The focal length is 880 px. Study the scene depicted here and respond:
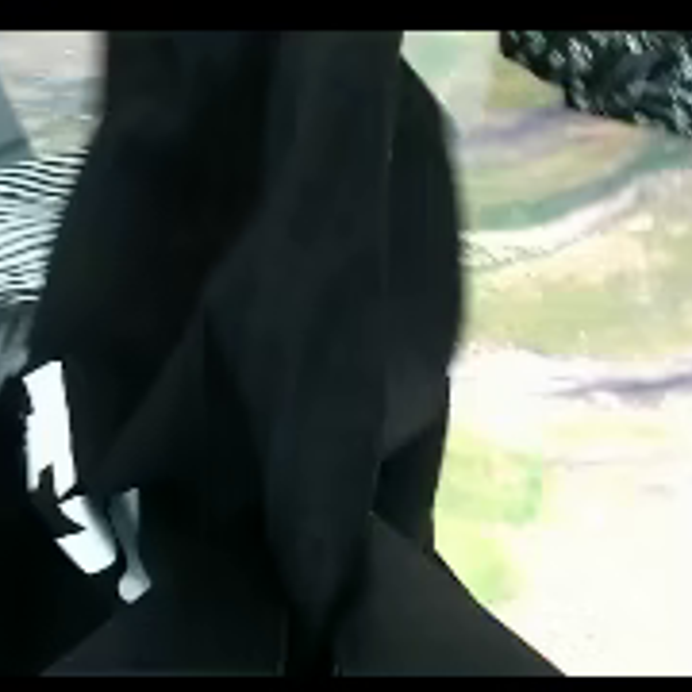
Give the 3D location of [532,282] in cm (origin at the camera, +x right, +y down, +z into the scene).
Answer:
(11.4, -3.9, 55.0)

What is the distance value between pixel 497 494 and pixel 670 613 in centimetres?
10.5

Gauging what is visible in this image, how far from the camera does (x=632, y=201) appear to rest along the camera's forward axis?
57.5 cm

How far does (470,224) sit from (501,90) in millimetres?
112

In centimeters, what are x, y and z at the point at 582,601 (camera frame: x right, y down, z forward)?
(12.4, 13.4, 46.1)

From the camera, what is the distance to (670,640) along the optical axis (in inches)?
17.70

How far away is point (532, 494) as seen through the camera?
0.489m

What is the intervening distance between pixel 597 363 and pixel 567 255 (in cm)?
7.6

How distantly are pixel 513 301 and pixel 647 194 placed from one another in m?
0.117

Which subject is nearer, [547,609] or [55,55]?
[547,609]

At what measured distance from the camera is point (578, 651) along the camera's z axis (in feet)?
1.478

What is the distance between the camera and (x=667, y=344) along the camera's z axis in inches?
20.76

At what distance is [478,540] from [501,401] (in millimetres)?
83

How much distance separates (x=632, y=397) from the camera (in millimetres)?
512

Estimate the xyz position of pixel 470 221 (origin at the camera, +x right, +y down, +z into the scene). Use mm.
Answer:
(79, -79, 573)

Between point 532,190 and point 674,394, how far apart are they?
160 millimetres

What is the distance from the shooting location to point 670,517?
18.87 inches

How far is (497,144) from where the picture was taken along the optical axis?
599 millimetres

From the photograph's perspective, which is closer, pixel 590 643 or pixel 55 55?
pixel 590 643

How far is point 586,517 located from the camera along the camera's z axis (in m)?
0.482
